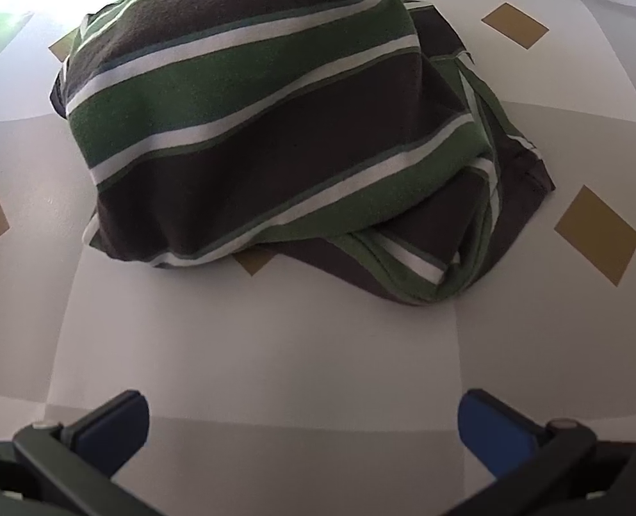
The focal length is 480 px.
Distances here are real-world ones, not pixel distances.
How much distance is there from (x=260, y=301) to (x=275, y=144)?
0.211ft

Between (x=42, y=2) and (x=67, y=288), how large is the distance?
36.9 centimetres

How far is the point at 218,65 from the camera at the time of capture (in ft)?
0.47

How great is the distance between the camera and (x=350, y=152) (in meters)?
0.17

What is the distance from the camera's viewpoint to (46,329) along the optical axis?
18.9 cm

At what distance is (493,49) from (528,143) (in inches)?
4.27

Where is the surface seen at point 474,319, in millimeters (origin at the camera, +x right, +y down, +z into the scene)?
(66, 25, 192)

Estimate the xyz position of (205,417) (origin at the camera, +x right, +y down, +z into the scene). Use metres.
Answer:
(-0.042, 0.060, 0.170)

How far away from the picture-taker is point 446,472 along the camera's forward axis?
160 mm

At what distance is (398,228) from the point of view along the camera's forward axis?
0.18 metres

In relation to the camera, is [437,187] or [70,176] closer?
[437,187]

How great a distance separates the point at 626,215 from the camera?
0.22 metres

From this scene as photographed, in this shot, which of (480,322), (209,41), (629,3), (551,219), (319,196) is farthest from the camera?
(629,3)

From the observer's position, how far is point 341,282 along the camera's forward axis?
7.82 inches

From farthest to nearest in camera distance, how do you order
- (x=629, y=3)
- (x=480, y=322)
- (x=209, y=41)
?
1. (x=629, y=3)
2. (x=480, y=322)
3. (x=209, y=41)

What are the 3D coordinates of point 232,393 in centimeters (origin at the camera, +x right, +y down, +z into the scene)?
(-3.3, 5.1, 17.5)

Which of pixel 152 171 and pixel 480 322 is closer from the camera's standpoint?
pixel 152 171

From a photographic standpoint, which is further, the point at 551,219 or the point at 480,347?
the point at 551,219

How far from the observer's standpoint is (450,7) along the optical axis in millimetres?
317

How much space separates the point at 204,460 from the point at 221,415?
0.062ft

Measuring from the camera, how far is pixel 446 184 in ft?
0.57

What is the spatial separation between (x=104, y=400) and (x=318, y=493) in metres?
0.09

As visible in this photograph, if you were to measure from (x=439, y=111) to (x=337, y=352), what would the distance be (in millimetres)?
110
